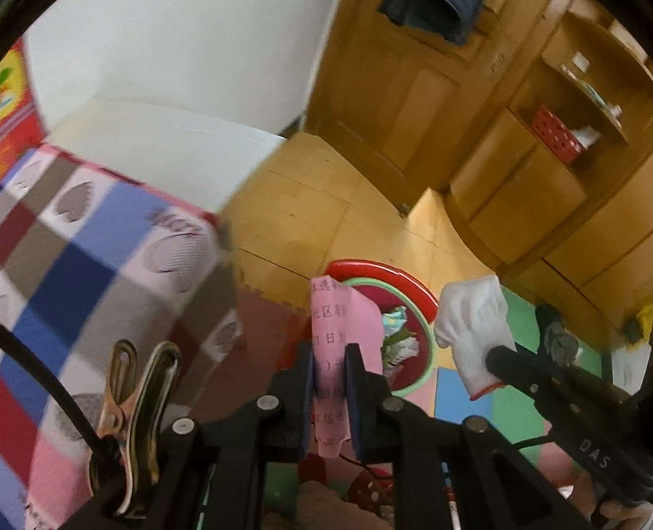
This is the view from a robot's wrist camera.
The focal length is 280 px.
Need depth of the point at x=446, y=149 from the camera. I need it in cm.
106.8 cm.

For this image, is the point at x=542, y=324 less than 77 cm away from the camera?
Nope.

The point at x=502, y=306 closer than 24 cm to the lens?
Yep.

